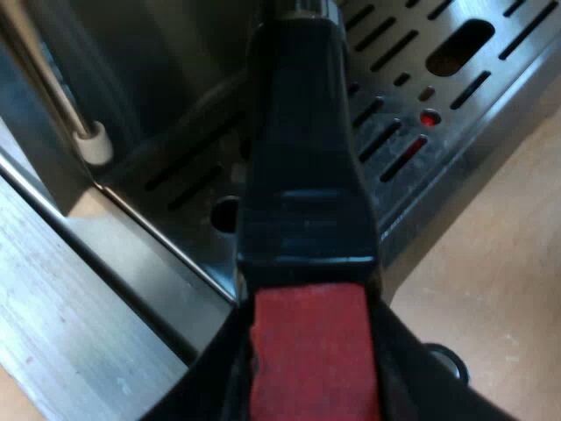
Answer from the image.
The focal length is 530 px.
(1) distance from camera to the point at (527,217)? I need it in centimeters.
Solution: 31.2
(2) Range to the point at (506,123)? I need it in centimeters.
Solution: 27.8
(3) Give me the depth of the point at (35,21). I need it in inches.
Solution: 6.8
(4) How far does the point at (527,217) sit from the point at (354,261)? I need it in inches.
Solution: 10.1
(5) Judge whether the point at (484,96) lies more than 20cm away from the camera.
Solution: Yep
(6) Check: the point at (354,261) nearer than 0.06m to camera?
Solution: Nope
